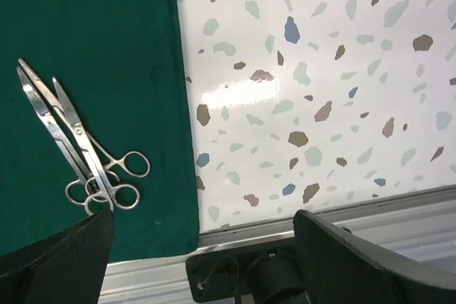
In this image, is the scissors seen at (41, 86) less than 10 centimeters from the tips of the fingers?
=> No
